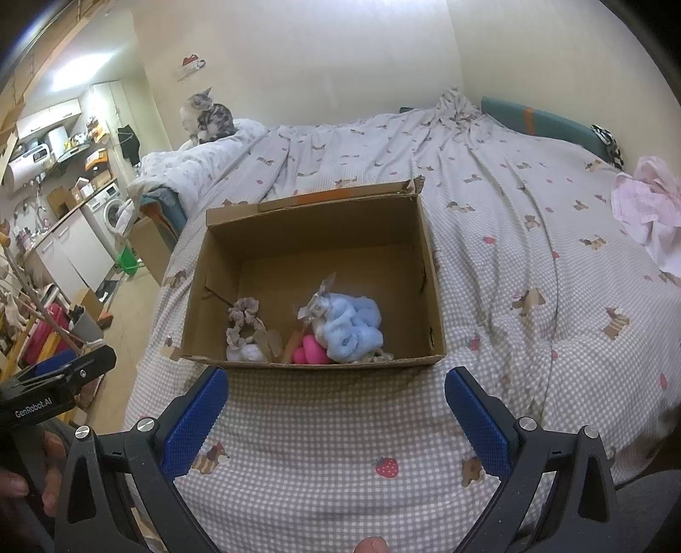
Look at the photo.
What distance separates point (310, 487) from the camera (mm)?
206 mm
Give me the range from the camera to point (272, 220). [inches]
12.5 in
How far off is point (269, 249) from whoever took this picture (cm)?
38.3 cm
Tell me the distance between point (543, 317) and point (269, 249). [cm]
40.4 cm
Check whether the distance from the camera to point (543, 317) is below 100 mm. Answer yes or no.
no
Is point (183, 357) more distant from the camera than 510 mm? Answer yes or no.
no
